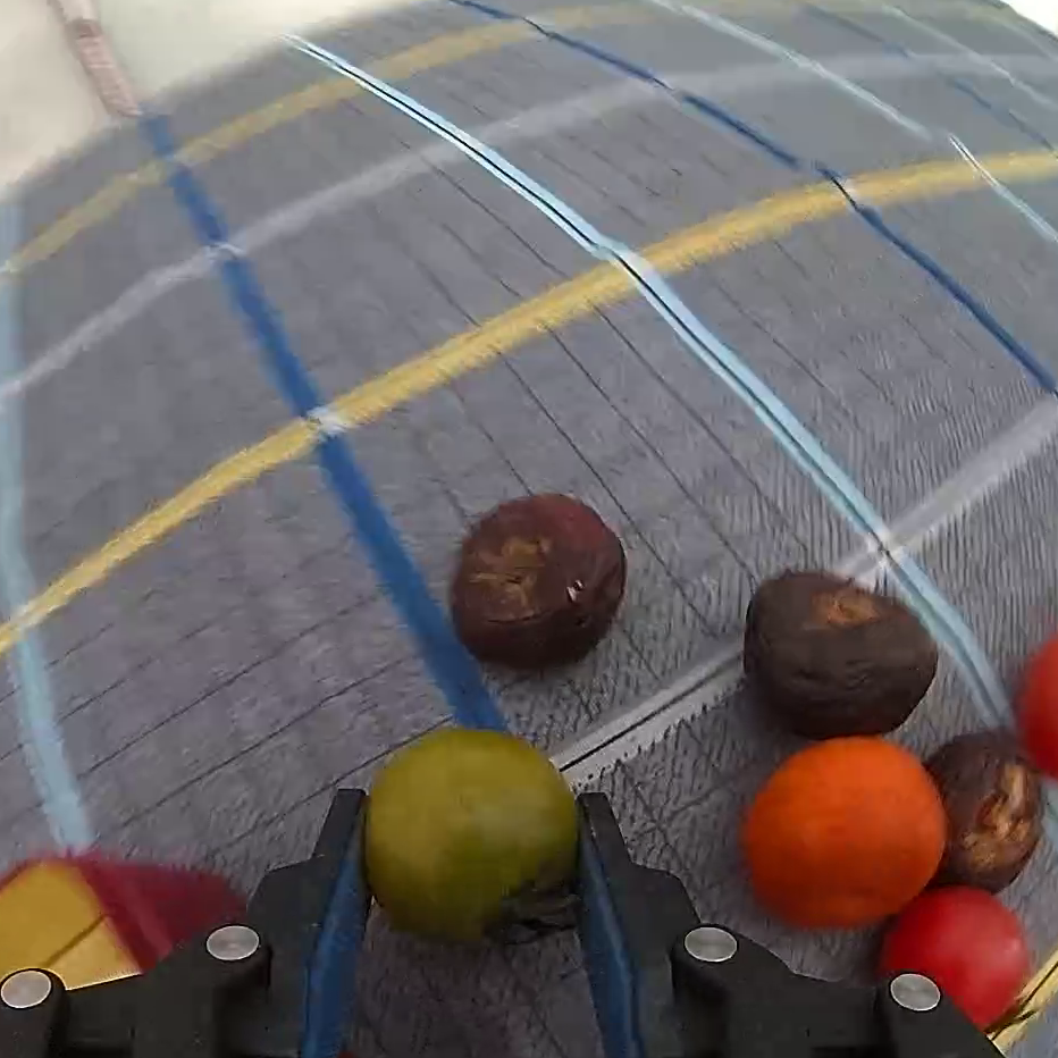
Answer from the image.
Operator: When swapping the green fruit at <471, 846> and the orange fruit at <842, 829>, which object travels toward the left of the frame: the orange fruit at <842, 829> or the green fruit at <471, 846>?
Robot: the orange fruit
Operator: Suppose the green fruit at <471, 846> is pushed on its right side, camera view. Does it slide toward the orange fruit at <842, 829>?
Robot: no
